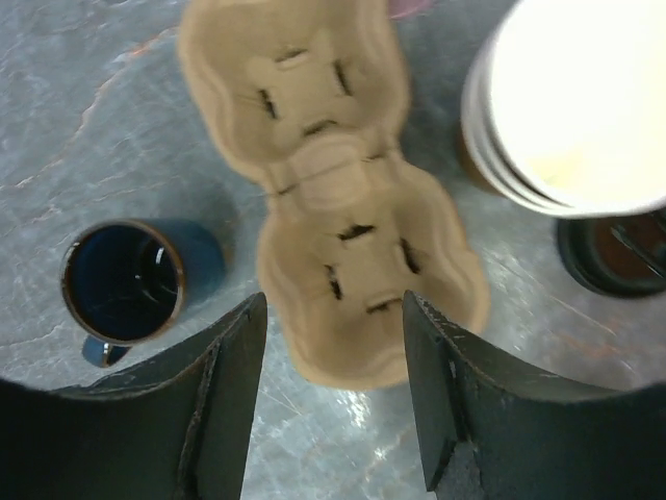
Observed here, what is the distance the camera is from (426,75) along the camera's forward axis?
25.9 cm

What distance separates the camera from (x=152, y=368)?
0.268 ft

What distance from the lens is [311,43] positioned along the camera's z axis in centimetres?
23.2

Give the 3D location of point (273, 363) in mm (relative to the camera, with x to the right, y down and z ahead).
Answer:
(-45, 77, 281)

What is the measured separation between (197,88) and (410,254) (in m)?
0.143

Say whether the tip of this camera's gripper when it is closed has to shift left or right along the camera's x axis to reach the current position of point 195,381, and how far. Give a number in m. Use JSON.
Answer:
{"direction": "left", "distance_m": 0.025}

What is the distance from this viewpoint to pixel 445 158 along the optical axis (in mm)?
262

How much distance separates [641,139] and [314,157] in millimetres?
136

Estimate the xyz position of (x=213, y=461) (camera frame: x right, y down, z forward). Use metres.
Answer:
(-0.027, 0.045, 0.086)

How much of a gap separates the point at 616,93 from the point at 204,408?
0.166 metres

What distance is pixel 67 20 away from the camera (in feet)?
0.895

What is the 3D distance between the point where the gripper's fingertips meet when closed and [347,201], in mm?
68

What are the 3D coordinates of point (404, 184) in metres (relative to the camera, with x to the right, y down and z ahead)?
(0.032, -0.032, 0.199)

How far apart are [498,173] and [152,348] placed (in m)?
0.252

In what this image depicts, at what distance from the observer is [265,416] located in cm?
28.5

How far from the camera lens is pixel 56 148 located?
0.919 feet

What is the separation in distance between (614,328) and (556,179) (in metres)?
0.173

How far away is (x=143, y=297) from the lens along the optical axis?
0.252 m

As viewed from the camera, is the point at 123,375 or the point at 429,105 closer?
the point at 123,375

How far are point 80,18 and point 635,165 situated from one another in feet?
1.091

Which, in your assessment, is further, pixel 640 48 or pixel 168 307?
pixel 168 307

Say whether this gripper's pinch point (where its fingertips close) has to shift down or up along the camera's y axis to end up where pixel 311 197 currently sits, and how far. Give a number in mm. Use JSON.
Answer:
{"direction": "up", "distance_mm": 46}

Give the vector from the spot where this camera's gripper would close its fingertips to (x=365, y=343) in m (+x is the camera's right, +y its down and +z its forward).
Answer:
(0.016, 0.031, 0.074)

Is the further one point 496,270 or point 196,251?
point 496,270

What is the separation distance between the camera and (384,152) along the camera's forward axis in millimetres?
201

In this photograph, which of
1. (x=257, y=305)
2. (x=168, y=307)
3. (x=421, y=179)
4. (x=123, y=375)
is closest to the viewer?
(x=123, y=375)

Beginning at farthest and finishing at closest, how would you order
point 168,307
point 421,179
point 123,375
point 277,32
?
point 168,307 → point 277,32 → point 421,179 → point 123,375
